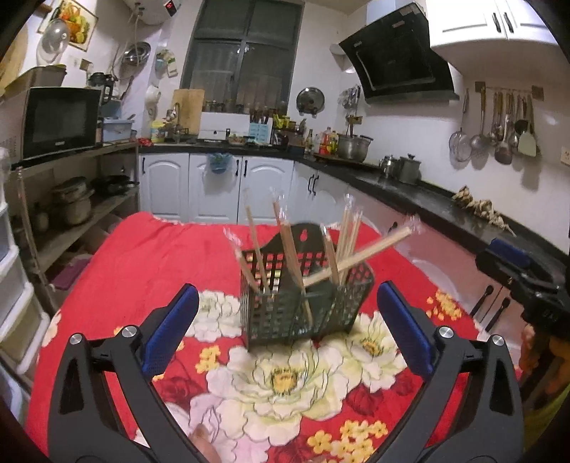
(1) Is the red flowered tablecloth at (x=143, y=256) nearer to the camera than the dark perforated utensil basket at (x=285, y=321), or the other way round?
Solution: the dark perforated utensil basket
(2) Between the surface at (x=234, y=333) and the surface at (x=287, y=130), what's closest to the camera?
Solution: the surface at (x=234, y=333)
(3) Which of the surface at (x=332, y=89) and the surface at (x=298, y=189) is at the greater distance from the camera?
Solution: the surface at (x=332, y=89)
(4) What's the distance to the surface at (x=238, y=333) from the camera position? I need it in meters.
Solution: about 0.29 m
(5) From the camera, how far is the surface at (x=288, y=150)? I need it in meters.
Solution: about 1.93 m
